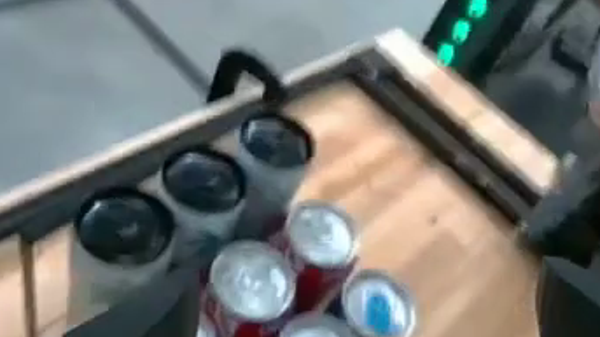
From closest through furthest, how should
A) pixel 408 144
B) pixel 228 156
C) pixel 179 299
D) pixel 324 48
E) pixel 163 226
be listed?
pixel 179 299 < pixel 163 226 < pixel 228 156 < pixel 408 144 < pixel 324 48

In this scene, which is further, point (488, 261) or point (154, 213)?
point (488, 261)

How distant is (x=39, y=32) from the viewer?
1909 mm

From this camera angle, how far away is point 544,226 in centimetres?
69.4

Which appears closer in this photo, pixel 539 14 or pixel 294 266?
pixel 294 266

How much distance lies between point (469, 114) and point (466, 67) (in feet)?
4.381

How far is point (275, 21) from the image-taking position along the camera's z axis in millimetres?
2409

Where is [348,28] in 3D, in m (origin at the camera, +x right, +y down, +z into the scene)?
(0.217, -0.619, 2.555)

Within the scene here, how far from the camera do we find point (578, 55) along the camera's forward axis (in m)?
2.435

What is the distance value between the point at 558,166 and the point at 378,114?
271 millimetres

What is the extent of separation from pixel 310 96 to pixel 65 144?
1.103 metres

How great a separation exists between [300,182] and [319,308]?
88mm

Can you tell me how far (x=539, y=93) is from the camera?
2453 mm

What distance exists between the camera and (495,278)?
656mm

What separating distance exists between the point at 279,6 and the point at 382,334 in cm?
229.7

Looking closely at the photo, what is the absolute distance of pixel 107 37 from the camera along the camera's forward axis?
2.002 metres

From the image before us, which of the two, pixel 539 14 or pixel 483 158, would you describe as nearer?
pixel 483 158

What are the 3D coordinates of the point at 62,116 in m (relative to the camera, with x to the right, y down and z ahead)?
(-0.712, -0.156, 1.692)

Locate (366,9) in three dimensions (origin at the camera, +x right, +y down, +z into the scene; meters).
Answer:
(0.313, -0.749, 2.719)

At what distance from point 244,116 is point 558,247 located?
41.7 cm

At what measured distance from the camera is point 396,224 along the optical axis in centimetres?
66.2

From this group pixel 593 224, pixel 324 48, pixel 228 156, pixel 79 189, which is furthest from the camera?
pixel 324 48

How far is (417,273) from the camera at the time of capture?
624 mm
